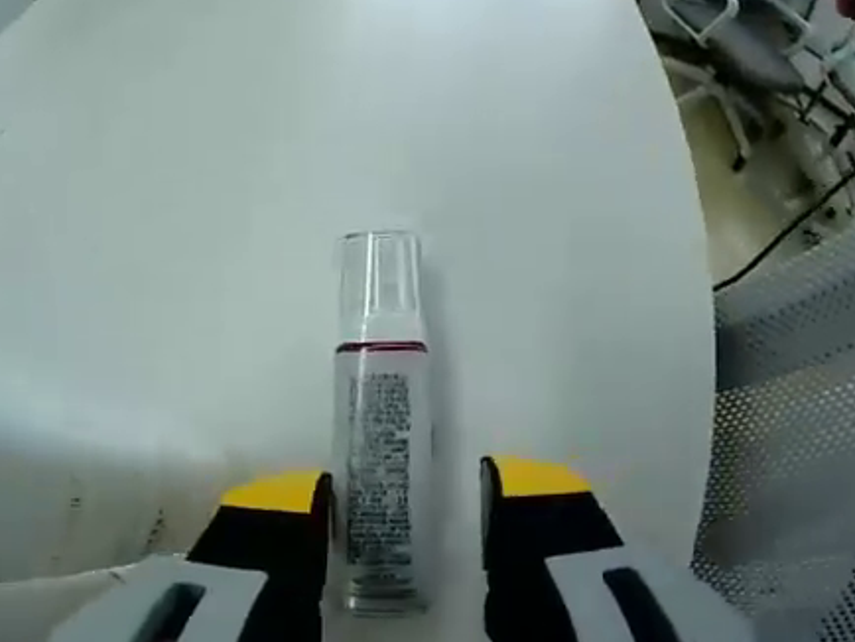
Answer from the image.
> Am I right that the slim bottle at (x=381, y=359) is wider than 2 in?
nope
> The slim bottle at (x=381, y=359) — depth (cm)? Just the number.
11.6
